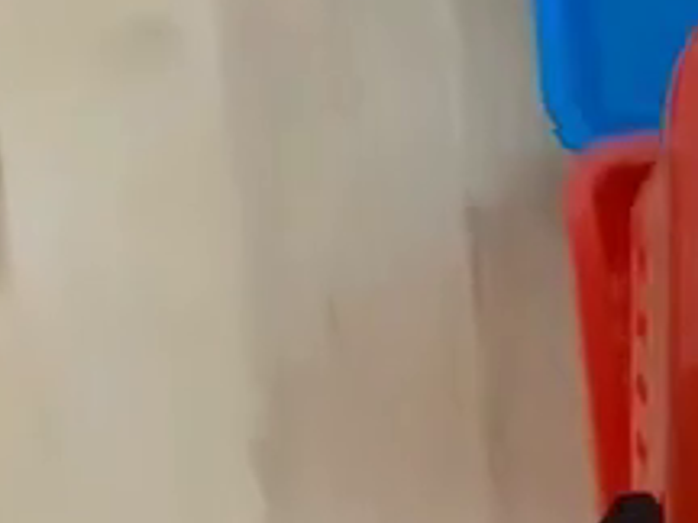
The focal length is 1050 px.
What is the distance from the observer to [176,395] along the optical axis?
226 millimetres

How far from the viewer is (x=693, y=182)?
74 millimetres

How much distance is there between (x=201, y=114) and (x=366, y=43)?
0.119 feet

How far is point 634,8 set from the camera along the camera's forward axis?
0.21 metres

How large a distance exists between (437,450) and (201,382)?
1.99 inches

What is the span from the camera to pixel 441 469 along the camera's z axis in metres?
0.22

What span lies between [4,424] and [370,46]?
10.8 cm

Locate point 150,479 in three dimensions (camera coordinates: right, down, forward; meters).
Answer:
(-0.040, 0.046, 0.227)

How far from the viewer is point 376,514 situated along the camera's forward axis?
0.22m

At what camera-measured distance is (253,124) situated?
225mm

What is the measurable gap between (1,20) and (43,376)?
7.2 centimetres

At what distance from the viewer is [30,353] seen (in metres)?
0.23

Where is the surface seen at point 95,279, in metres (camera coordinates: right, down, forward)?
(-0.050, 0.004, 0.229)

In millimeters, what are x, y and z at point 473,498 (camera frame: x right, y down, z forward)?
(26, 50, 217)

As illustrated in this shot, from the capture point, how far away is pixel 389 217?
8.69 inches

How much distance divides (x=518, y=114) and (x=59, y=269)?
99 millimetres

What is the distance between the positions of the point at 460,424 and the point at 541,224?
45 millimetres

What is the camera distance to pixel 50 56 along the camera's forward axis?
231mm
